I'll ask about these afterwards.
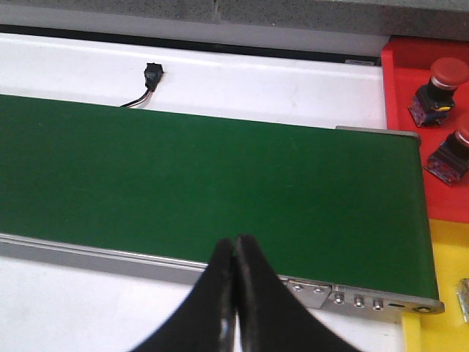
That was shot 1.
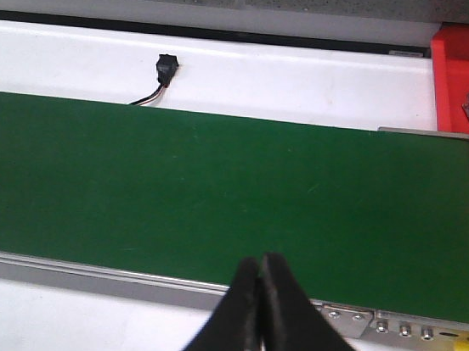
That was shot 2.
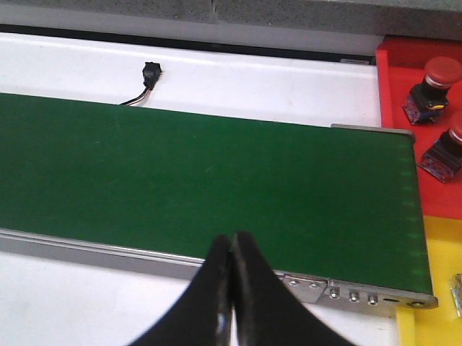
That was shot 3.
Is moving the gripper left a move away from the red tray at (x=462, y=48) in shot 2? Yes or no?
Yes.

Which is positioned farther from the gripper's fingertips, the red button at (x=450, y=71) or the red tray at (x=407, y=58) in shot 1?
The red tray.

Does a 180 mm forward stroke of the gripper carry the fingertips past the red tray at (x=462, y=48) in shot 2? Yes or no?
No.

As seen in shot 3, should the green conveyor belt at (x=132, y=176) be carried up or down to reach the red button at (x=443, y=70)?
Up.

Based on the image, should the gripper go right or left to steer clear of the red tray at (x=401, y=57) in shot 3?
Left.

